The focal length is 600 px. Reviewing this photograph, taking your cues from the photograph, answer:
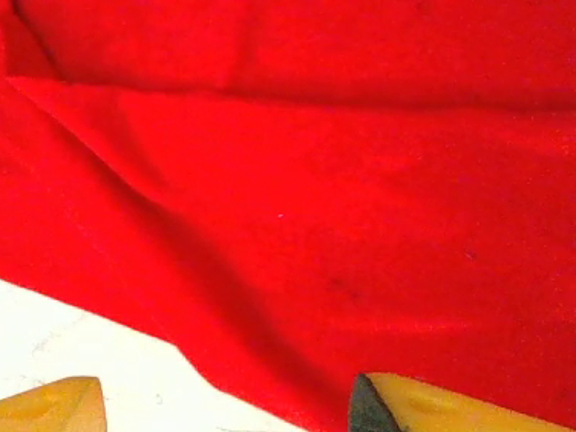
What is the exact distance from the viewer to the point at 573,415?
0.567 feet

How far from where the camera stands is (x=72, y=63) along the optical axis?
9.46 inches

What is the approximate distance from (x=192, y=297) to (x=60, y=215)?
0.087 metres

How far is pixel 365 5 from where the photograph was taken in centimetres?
17.5

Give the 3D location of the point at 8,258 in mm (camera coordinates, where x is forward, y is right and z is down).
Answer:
(298, -144, 22)

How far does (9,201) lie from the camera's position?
28.5 cm

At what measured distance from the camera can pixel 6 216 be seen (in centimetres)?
29.0

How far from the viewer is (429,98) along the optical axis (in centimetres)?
17.2

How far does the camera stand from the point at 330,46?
183mm

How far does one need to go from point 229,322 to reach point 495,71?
0.120m

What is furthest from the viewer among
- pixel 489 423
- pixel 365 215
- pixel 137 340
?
pixel 137 340

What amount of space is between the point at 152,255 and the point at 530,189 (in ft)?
0.431

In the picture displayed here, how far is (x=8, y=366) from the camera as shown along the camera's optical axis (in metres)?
0.334

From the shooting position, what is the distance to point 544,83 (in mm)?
158

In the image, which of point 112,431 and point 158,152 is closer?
point 158,152

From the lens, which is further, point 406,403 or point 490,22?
point 490,22

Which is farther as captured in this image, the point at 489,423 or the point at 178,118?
the point at 178,118

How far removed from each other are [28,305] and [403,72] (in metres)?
0.235

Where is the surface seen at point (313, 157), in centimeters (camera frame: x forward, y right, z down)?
(19.1, 0.8, -1.9)

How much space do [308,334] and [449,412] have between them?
0.431ft

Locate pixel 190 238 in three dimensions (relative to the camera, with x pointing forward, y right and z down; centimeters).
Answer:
(22.4, -3.7, 0.8)

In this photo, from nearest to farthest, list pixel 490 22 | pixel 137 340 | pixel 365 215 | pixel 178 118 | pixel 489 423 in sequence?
1. pixel 489 423
2. pixel 490 22
3. pixel 365 215
4. pixel 178 118
5. pixel 137 340

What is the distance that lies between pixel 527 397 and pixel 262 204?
9.6cm
